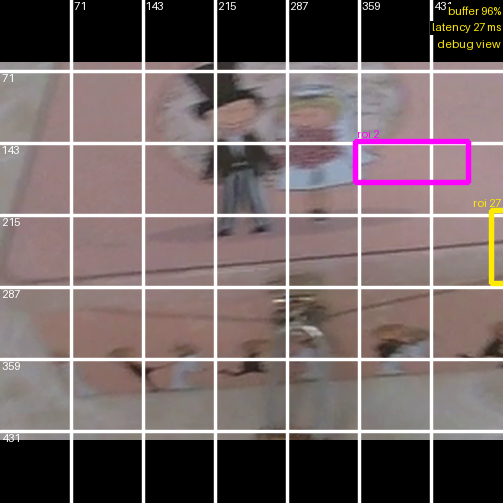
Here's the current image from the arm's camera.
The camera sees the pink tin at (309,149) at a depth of 0.324 metres.
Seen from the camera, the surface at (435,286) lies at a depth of 0.290 metres.
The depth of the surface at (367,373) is 0.337 metres.
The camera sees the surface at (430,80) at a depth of 0.347 metres.
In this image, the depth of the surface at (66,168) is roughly 0.336 metres.
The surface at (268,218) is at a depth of 0.299 metres.
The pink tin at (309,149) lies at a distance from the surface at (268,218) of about 0.044 metres.
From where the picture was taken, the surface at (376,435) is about 0.322 metres away.
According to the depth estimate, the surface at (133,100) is 0.365 metres from the camera.
